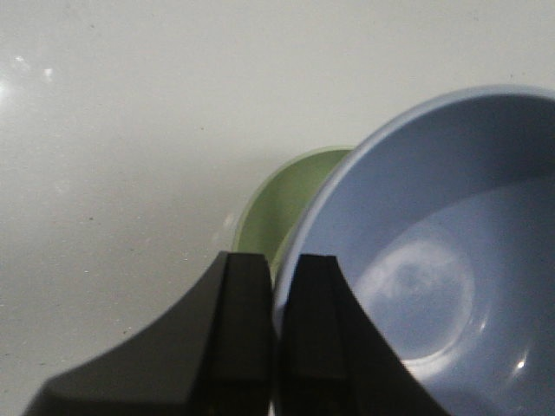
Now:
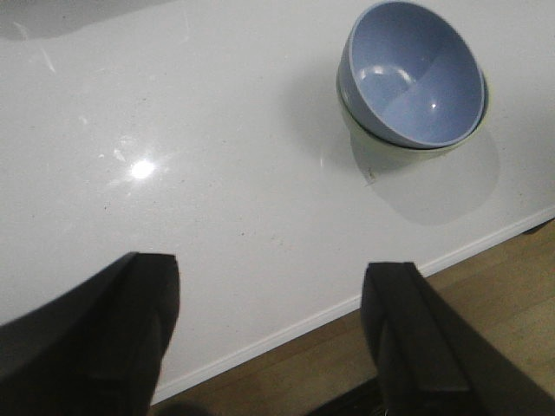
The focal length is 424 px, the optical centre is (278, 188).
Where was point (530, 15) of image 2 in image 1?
[477, 41]
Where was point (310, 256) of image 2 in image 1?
out of view
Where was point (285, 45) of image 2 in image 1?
[119, 144]
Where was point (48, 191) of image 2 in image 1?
out of view
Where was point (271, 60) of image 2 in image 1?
[99, 180]
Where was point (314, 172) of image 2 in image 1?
hidden
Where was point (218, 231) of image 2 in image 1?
out of view
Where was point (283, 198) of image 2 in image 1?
out of view
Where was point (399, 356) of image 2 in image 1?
on the gripper
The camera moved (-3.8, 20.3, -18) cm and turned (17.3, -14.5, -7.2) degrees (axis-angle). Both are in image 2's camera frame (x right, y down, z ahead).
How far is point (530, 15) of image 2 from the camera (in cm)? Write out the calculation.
Match in image 1: (477, 41)
Lens distortion: small
Corrected for the turn = (477, 41) rotated by (-17.3, 14.5, 7.2) degrees = (625, 198)
Parallax in y = 198 − 15 = 183 px
Pixels from centre = 198 − 188 = 10 px
Depth = (focal length × move down − pixels from centre × move ahead) / parallax = (424 × 20.3 − 10 × (-18)) / 183 = (8607.2 − (-180)) / 183 = 8787.2 / 183 = 48.0 cm
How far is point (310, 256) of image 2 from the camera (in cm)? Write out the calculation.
Match in image 1: out of view, so can't triangulate
Estimated depth ≈ 36.4 cm
